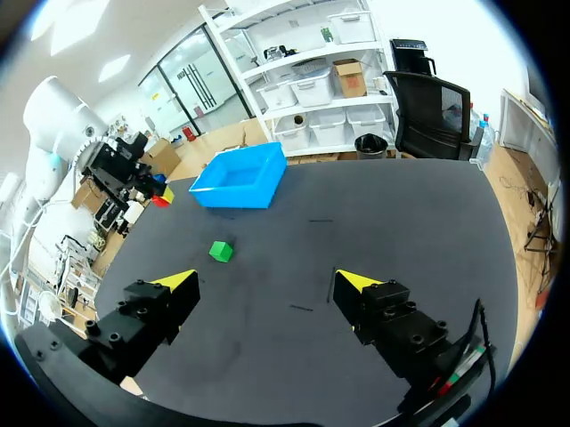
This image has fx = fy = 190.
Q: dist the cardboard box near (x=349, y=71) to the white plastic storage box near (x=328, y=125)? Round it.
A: Approximately 0.49 m.
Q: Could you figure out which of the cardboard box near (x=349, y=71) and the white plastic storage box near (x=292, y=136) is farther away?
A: The white plastic storage box.
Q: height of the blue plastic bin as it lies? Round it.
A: Approximately 0.07 m.
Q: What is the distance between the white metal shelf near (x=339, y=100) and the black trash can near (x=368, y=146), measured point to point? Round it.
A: Approximately 0.40 m.
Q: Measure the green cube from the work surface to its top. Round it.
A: Approximately 0.03 m.
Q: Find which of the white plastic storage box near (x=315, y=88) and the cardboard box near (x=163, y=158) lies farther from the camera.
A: The cardboard box.
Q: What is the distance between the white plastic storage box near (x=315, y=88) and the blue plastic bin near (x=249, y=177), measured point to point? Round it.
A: Approximately 0.98 m.
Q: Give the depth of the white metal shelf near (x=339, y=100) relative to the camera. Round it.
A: Approximately 1.13 m.
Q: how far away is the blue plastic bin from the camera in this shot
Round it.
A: Approximately 0.53 m.
